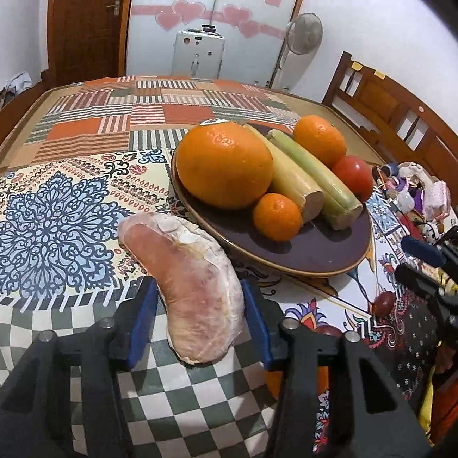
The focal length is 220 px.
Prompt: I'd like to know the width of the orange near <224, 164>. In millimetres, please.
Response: Approximately 62mm

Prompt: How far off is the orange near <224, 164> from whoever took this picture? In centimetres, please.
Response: Approximately 12cm

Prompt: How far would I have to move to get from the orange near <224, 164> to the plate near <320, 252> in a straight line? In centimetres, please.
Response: Approximately 10cm

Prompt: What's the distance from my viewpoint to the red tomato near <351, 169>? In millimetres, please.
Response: Approximately 157mm

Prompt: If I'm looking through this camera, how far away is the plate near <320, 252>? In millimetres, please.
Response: Approximately 145mm

